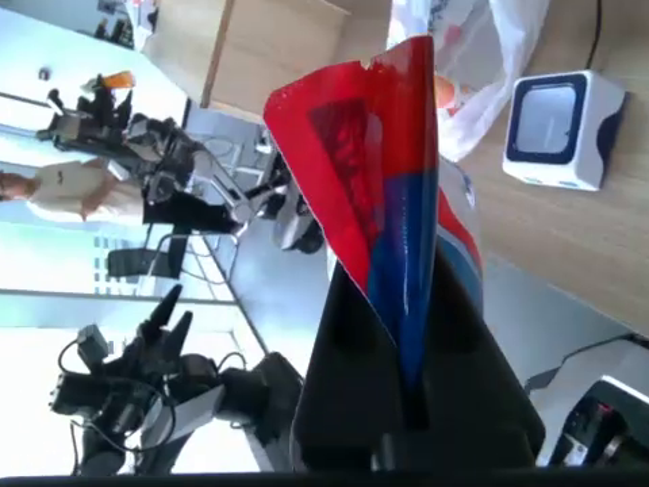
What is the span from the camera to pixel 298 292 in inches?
101.72

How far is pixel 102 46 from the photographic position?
15.821 feet

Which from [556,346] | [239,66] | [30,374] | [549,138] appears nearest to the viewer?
[549,138]

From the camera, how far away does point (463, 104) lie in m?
0.567

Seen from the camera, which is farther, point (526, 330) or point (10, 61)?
point (10, 61)

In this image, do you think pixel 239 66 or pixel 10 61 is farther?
pixel 10 61

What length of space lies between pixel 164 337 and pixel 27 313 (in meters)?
2.981

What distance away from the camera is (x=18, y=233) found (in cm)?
395.5

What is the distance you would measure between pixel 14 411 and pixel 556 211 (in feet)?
8.794

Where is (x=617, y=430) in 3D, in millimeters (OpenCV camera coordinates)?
(611, 391, 884)

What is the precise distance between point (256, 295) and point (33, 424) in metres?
1.406

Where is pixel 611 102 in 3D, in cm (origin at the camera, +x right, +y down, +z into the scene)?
(28.9, -14.2, 42.4)

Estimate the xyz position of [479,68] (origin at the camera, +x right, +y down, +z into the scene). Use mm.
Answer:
(220, -248, 609)

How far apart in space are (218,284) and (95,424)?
3.073m

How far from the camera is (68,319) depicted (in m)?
3.178

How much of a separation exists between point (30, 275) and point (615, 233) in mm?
3959

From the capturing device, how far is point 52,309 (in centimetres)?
311.2

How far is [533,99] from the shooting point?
0.459m

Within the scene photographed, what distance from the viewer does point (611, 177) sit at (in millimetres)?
440

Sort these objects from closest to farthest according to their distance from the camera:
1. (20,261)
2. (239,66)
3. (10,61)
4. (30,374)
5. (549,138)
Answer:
1. (549,138)
2. (239,66)
3. (30,374)
4. (20,261)
5. (10,61)

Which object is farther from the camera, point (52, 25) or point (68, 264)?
point (52, 25)

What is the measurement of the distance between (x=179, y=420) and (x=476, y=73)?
26.03 inches

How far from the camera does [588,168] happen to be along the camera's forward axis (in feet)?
1.415
